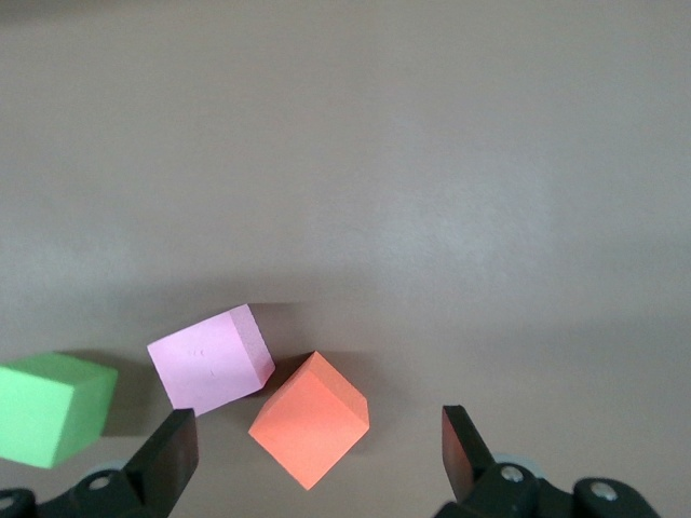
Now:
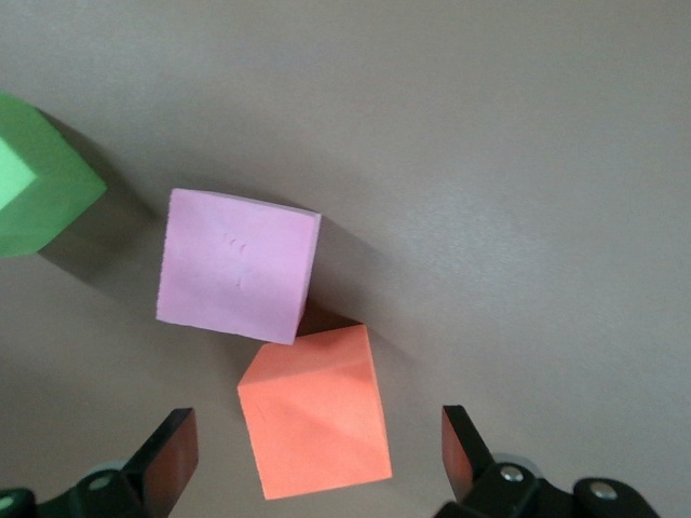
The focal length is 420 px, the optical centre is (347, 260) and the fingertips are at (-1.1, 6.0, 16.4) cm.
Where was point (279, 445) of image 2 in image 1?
[292, 451]
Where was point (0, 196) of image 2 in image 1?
[61, 410]
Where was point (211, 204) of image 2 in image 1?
[171, 341]
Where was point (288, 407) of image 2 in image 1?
[283, 425]
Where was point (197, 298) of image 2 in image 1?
[194, 395]
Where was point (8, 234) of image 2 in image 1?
[75, 433]
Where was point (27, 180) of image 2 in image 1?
[70, 393]
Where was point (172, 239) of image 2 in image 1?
[162, 372]
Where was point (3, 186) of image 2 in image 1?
[60, 403]
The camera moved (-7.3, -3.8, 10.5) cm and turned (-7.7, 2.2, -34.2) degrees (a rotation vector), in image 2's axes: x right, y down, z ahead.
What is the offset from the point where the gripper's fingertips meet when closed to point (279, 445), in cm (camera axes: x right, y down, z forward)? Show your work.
Same point in image 1: (292, 451)
Lens distortion: small
Without the rotation = (292, 451) rotated by (7.7, -2.2, 34.2) degrees = (200, 326)
Parallax in y = 326 - 445 = -119 px
Pixels from centre = 326 - 260 = 66 px
Depth = (focal length × move down - pixels from centre × move ahead) / parallax = (420 × (-3.8) - 66 × 10.5) / (-119) = (-1596 - 693) / (-119) = -2289 / (-119) = 19.2 cm
Right of the camera = (x - centre x) × depth / focal length = (279 - 347) × 19.2 / 420 = -3.1 cm
Down from the camera = (y - centre y) × depth / focal length = (445 - 260) × 19.2 / 420 = 8.5 cm
Offset = (right, down, depth) - fingertips = (-3.1, 8.5, 19.2) - (-1.1, 6.0, 16.4) = (-2.0, 2.5, 2.8) cm
Between the fingers? no
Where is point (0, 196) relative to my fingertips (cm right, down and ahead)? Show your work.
Same point in image 1: (61, 410)
Lens distortion: small
Without the rotation = (61, 410) rotated by (7.7, -2.2, 34.2) degrees = (21, 164)
Parallax in y = 164 - 196 = -32 px
Pixels from centre = 164 - 260 = -96 px
Depth = (focal length × move down - pixels from centre × move ahead) / parallax = (420 × (-3.8) - (-96) × 10.5) / (-32) = (-1596 - (-1008)) / (-32) = -588 / (-32) = 18.4 cm
Right of the camera ≈ -15.4 cm
Down from the camera ≈ -2.8 cm
Offset = (right, down, depth) - fingertips = (-15.4, -2.8, 18.4) - (-1.1, 6.0, 16.4) = (-14.3, -8.8, 2.0) cm
Between the fingers? no
